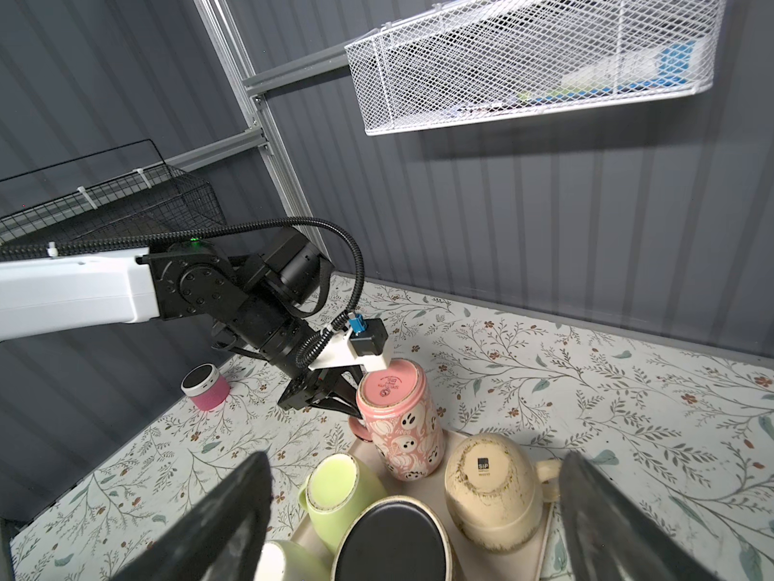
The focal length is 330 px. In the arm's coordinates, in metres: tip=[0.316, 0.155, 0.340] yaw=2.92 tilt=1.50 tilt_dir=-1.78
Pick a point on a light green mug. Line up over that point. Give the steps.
Light green mug: at (343, 487)
Going straight down, the gripper lands: below the image
Offset right in the image ≈ -0.127 m
Offset up in the image ≈ 0.130 m
Image right, in the arm's axes = (cos(yaw), sin(yaw)) = (cos(2.92), sin(2.92)) = (-0.976, 0.220)
Image up, in the arm's axes = (-sin(yaw), cos(yaw)) = (-0.220, -0.976)
Move = offset right × image right + offset up × image up = -0.127 × (-0.976, 0.220) + 0.130 × (-0.220, -0.976) = (0.095, -0.155) m
Goal = tip + move = (0.316, 0.155) + (0.095, -0.155) = (0.411, 0.000) m
Length of the move = √(0.095² + (-0.155)²) = 0.182 m
Lined up already (within 0.02 m)? 0.182 ≥ 0.02, so no
